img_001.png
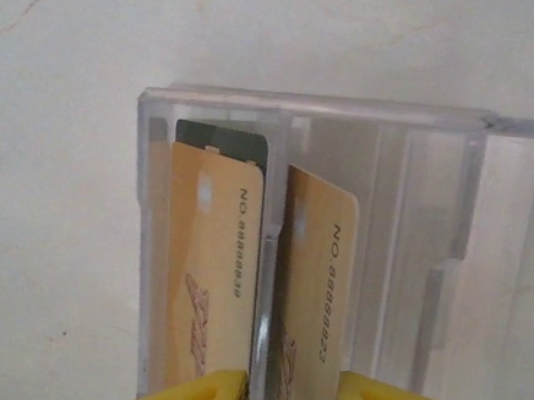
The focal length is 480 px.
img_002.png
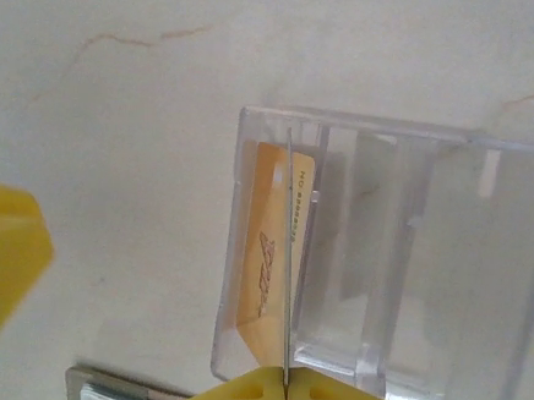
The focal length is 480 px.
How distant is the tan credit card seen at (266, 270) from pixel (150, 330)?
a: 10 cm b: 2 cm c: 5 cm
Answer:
a
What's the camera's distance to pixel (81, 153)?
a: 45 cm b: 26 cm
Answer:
b
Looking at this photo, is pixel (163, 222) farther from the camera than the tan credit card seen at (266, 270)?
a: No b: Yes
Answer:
b
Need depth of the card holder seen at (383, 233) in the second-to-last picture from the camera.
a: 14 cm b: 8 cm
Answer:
a
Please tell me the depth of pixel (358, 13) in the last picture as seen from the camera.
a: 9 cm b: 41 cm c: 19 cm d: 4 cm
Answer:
c
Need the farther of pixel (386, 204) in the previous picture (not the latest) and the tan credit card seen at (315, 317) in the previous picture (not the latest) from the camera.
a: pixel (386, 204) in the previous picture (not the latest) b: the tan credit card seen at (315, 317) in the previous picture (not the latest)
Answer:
a
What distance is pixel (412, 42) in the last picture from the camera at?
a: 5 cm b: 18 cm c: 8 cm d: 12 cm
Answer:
b
